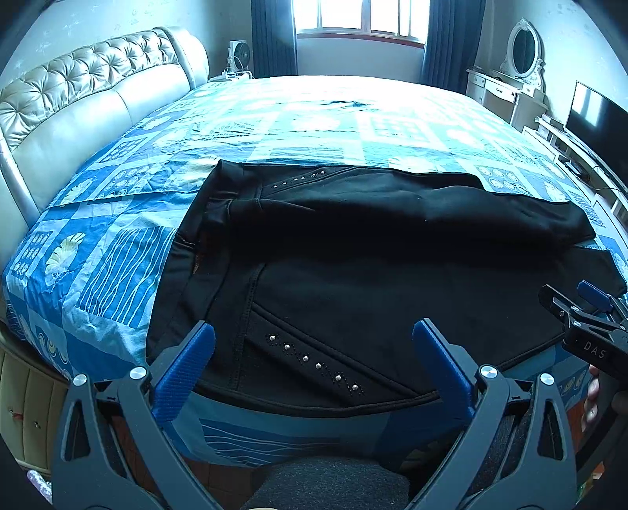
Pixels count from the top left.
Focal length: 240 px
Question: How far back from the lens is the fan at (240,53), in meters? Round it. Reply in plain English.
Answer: Looking through the camera, the fan at (240,53) is about 1.80 m away.

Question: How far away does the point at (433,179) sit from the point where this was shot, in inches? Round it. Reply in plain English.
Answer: The point at (433,179) is at a depth of 14 in.

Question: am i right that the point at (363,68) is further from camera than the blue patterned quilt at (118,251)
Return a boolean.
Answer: true

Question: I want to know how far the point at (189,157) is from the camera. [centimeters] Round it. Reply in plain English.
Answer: Looking through the camera, the point at (189,157) is about 47 cm away.

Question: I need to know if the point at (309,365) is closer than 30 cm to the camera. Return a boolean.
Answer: true

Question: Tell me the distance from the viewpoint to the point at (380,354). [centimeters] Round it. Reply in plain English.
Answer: From the viewpoint of this photo, the point at (380,354) is 19 cm away.

